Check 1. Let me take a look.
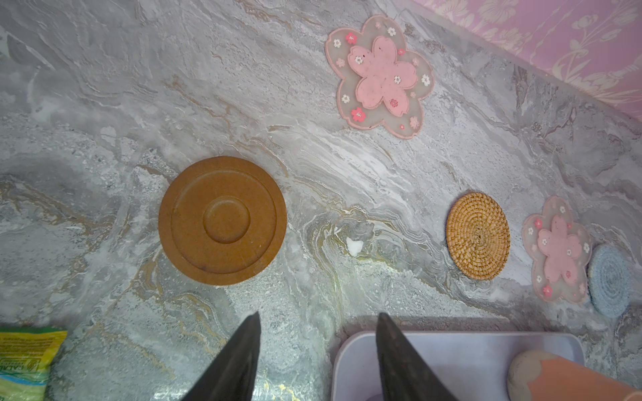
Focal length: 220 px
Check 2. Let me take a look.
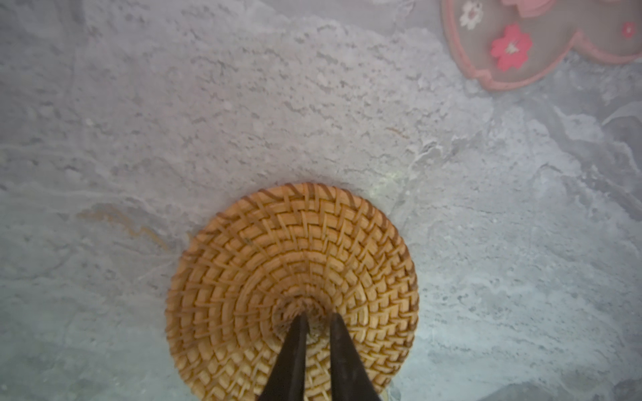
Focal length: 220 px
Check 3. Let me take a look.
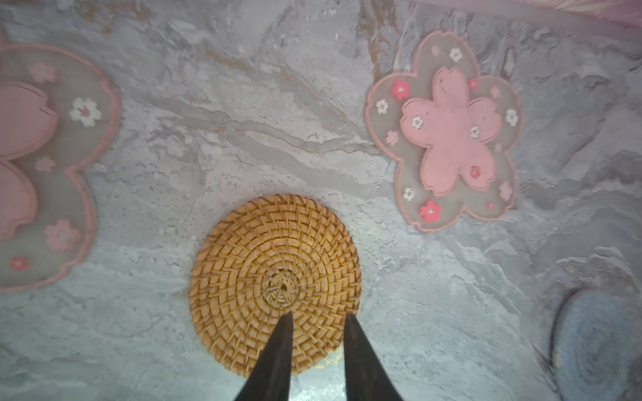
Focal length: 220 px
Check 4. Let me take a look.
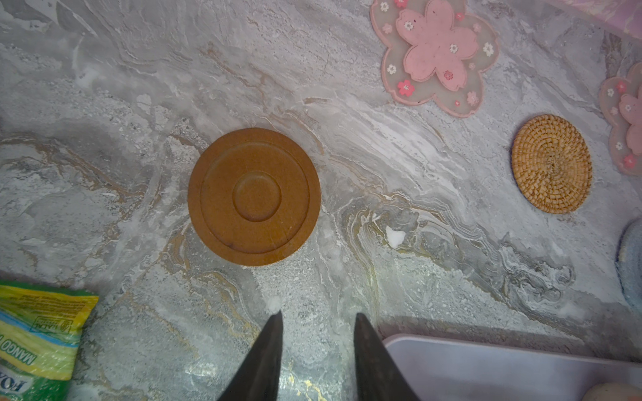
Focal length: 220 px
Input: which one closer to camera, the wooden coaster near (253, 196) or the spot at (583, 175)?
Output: wooden coaster near (253, 196)
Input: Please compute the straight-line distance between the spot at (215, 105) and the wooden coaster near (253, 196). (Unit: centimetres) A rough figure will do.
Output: 8
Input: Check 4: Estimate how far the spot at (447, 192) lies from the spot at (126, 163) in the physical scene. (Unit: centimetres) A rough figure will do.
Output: 30
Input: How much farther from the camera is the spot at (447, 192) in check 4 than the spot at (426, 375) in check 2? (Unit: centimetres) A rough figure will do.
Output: 12
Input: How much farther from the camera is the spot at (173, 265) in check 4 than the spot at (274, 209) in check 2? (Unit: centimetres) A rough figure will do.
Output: 10
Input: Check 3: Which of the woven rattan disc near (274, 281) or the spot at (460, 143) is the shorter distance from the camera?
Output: woven rattan disc near (274, 281)
